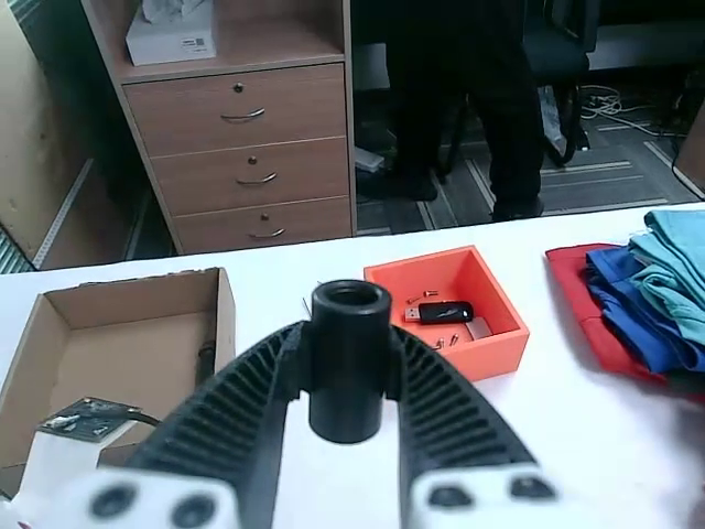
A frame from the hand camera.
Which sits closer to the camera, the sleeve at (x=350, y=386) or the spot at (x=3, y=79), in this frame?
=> The sleeve at (x=350, y=386)
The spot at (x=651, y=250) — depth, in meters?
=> ~0.405 metres
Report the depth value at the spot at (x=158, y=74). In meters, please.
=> ~1.024 metres
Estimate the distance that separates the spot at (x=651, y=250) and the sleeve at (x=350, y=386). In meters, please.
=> ~0.364 metres
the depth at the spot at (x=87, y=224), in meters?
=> ~1.377 metres
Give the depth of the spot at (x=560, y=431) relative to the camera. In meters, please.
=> ~0.359 metres
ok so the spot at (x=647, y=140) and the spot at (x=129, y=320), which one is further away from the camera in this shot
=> The spot at (x=647, y=140)
